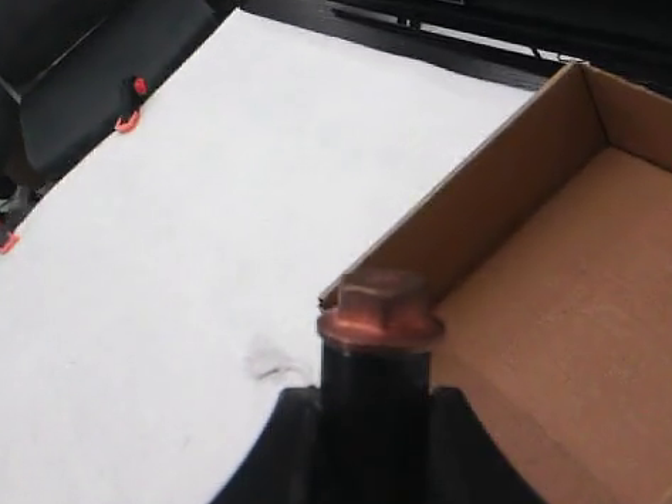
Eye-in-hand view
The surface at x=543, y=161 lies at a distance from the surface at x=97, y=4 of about 1373mm.
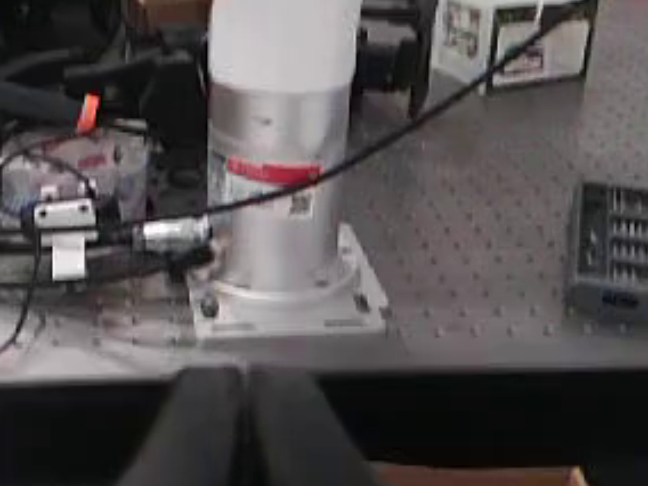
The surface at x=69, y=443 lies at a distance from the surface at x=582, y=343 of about 339mm.
